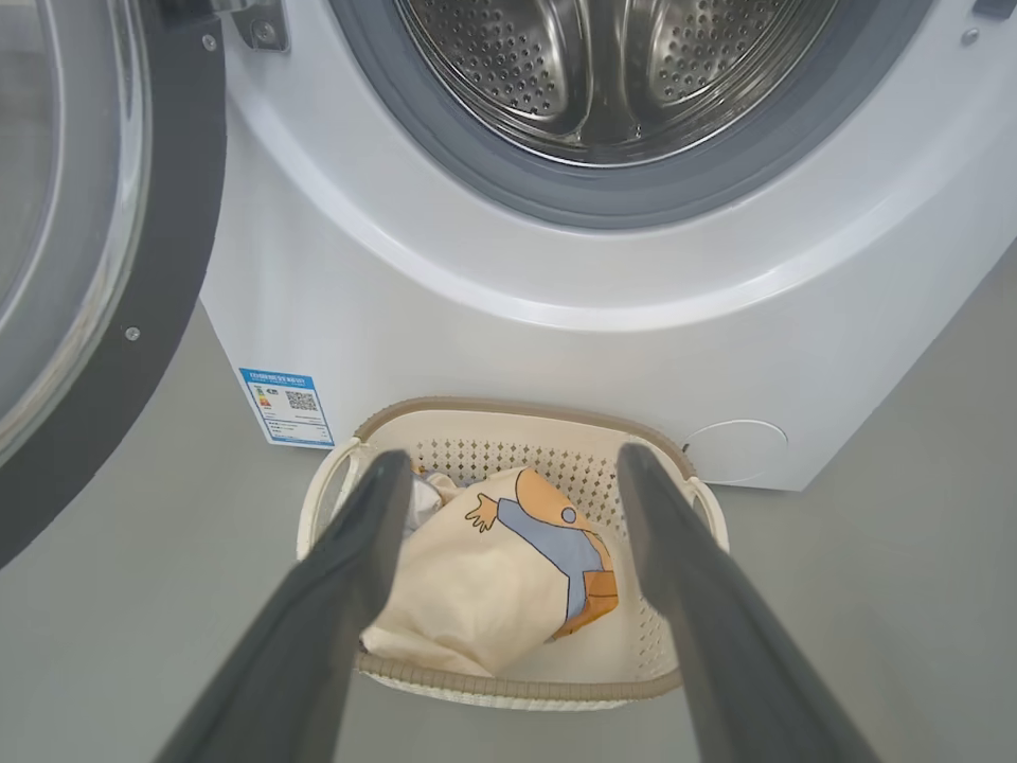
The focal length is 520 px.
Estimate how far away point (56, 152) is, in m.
0.18
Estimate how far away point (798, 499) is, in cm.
55.6
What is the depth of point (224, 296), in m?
0.38
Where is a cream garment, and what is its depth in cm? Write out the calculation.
Pixel: (502, 584)
Endpoints: (439, 511), (518, 658)
Span in the image = sqrt((518 - 439)^2 + (658 - 511)^2) = 167 px
Real span: about 12.0 cm
Distance = focal length * real span / span in the image = 520 * 12.0 / 167 = 37.4 cm
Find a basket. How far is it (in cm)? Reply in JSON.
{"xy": [601, 669], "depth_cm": 40.9}
